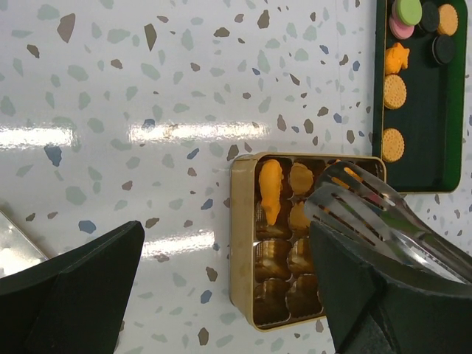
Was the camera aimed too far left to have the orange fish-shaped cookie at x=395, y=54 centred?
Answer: yes
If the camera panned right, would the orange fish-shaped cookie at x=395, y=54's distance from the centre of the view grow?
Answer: no
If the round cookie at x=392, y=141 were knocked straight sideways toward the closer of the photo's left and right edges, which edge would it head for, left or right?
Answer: right
